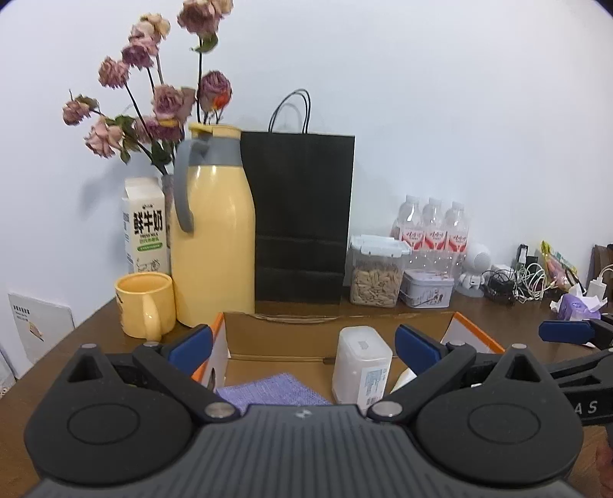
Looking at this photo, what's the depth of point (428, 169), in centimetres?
63.4 centimetres
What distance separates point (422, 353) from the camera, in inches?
4.4 inches
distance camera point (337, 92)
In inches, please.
22.9 inches
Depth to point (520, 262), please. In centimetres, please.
66.5 centimetres
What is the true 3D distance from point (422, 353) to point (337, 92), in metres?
0.631 metres
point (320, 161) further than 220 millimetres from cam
Yes
